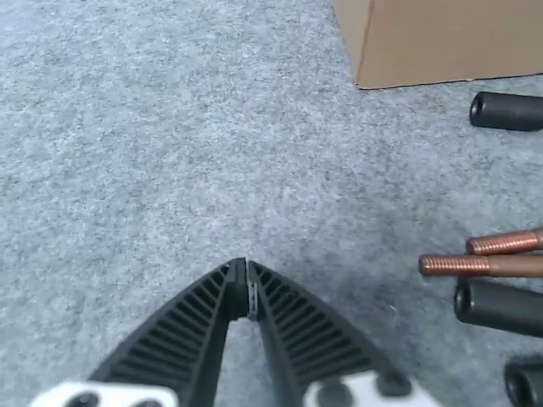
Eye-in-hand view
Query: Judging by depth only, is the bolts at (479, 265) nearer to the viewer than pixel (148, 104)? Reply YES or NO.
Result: YES
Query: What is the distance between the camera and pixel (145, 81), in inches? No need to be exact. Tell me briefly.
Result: From where the picture was taken, pixel (145, 81) is about 6in away.
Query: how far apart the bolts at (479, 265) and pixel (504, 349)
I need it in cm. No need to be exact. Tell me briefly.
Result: The distance separating the bolts at (479, 265) and pixel (504, 349) is roughly 3cm.
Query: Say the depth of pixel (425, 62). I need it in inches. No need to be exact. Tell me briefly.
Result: Pixel (425, 62) appears at a camera distance of 6in.
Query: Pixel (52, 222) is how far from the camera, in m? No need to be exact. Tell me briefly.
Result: From the viewpoint of this photo, pixel (52, 222) is 0.14m away.
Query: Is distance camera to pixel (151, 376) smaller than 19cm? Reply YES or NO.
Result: YES
